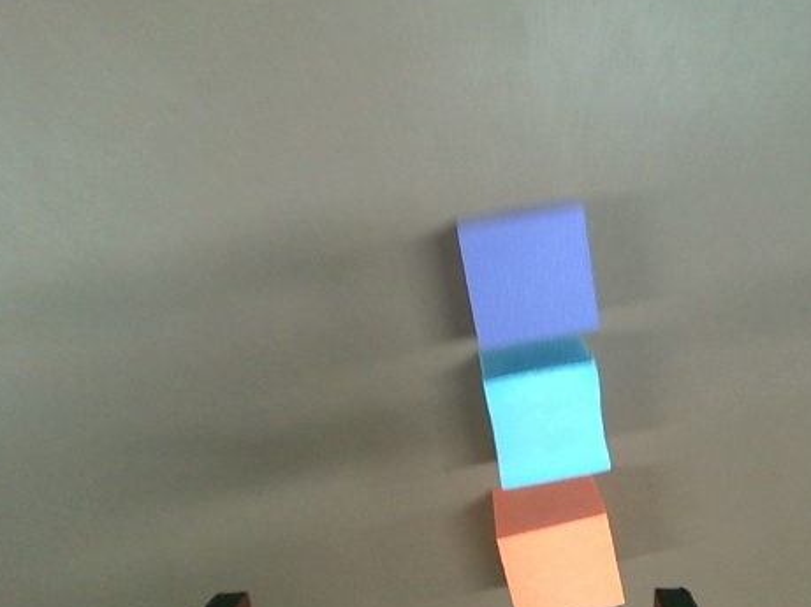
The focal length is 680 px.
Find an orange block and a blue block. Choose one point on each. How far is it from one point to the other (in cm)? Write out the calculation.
Orange block: pixel (555, 533), depth ~ 37.4 cm
Blue block: pixel (542, 386), depth ~ 35.5 cm
Offset in the image plane ~ 8.3 cm
Depth offset = 37.4 - 35.5 = 1.9 cm
Straight-line distance = sqrt(offset in the image plane**2 + depth offset**2) = sqrt(8.3**2 + 1.9**2) = 8.5 cm
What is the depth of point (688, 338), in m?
0.40
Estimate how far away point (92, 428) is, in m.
0.40
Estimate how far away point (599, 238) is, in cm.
38.3
